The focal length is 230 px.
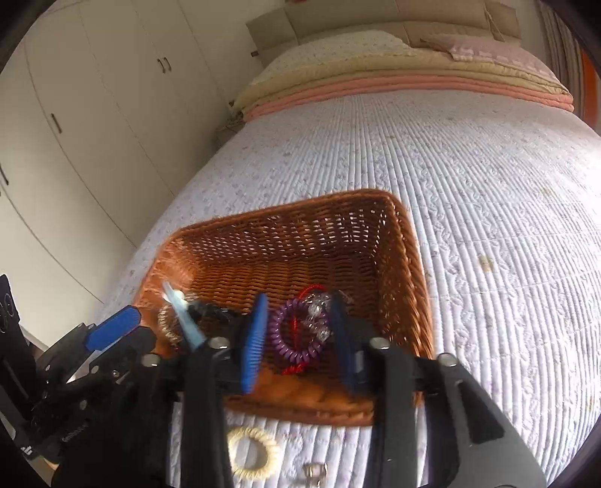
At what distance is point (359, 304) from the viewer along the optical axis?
0.192 metres

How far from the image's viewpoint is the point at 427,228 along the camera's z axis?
233 mm

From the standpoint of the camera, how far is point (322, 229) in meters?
0.228

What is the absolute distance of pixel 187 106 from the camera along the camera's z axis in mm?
1255

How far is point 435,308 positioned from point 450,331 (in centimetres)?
2.7

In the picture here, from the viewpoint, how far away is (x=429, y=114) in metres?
0.459

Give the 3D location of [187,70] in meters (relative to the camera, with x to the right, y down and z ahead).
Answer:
(-0.812, -1.266, 1.178)

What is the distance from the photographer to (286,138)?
0.568m

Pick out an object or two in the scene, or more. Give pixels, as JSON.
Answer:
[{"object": "purple coil tie", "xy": [296, 333]}, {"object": "clear bead bracelet", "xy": [319, 311]}, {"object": "cream hair tie", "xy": [253, 458]}]

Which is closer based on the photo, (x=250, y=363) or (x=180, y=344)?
(x=250, y=363)

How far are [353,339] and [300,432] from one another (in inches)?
4.88

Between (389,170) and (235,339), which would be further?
(389,170)

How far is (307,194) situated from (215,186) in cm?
25.8

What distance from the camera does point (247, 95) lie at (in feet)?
2.827

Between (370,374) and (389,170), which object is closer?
(370,374)

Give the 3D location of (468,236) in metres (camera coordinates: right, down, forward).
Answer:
(0.187, -0.008, 0.206)

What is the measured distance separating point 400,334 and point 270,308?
0.125 m

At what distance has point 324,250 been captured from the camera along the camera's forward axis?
238mm
